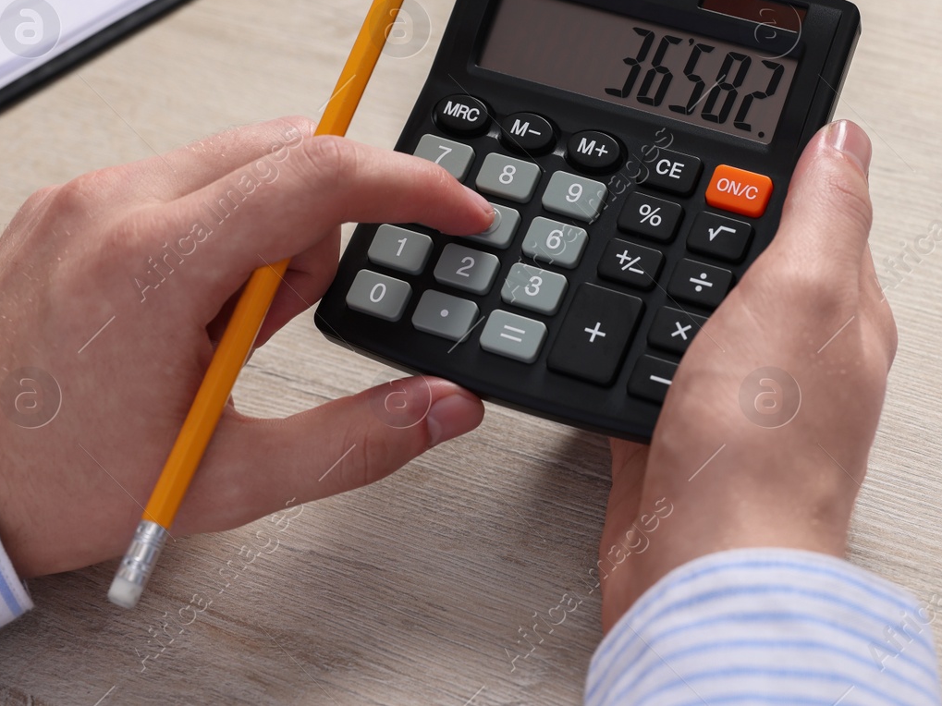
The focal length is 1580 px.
Query: Give your best guess for how wide the plus key at (594, 334) is.
Result: About 0.7 inches
Query: i need the depth for the plus key at (594, 334)
Result: About 15.6 inches
Query: How far back from the lens is the black calculator?
Result: About 16.5 inches
Query: How far is the plus key at (594, 334) away from the yellow pencil at (250, 311)?
Result: About 3.3 inches
